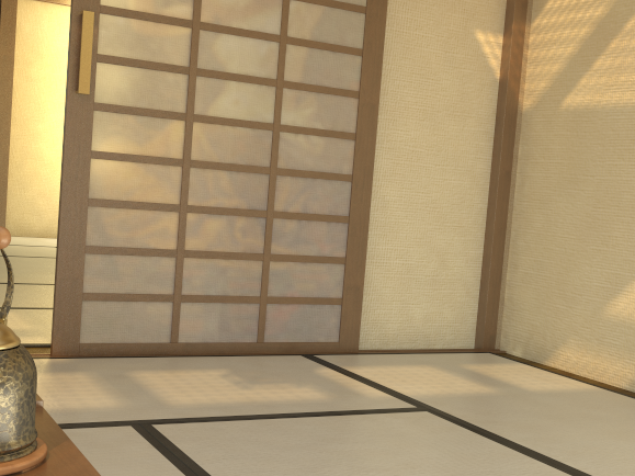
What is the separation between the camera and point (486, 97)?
4643 mm

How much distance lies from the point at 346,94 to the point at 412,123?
430 mm

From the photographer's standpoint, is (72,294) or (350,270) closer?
(72,294)

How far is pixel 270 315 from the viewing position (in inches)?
163

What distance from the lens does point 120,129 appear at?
3792mm

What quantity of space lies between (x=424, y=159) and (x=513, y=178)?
48cm

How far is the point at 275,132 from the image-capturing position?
407 cm

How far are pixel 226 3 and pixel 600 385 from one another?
2.19 m

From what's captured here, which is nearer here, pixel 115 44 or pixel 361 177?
pixel 115 44

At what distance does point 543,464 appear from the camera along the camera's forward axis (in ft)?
8.77

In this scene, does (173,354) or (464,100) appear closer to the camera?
(173,354)

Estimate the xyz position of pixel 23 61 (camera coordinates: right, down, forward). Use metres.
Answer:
(-2.75, -1.65, 9.42)

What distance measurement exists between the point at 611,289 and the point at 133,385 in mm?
2023

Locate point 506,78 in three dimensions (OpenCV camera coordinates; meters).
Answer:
(0.90, -0.76, 4.62)

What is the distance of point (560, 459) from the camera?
2743 millimetres

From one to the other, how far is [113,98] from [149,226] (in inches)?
20.0

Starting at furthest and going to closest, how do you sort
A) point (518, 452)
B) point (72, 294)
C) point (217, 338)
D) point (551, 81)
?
point (551, 81), point (217, 338), point (72, 294), point (518, 452)

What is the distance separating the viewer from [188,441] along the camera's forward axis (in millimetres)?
2670

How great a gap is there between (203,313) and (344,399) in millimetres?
907

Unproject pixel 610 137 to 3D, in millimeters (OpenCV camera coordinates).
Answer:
(1254, -431, 4103)

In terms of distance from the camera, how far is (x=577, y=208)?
4266mm

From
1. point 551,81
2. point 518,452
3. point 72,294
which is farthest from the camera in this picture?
point 551,81

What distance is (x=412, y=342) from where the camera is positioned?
4576mm
